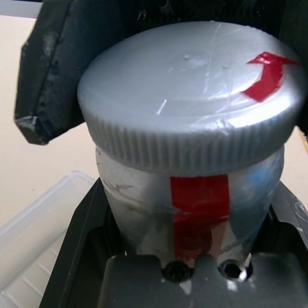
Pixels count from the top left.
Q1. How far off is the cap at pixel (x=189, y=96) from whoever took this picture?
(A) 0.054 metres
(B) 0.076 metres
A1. A

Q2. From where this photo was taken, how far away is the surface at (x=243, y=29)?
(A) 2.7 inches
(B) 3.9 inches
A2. A

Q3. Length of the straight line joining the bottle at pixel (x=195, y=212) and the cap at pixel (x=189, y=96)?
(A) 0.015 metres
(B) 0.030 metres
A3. B

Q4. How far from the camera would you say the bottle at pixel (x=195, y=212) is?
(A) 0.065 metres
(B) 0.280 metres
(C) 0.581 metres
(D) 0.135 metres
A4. A

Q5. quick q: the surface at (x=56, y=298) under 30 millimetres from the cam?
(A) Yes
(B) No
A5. B

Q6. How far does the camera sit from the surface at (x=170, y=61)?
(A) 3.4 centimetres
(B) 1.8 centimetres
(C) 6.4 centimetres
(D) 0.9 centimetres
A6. C

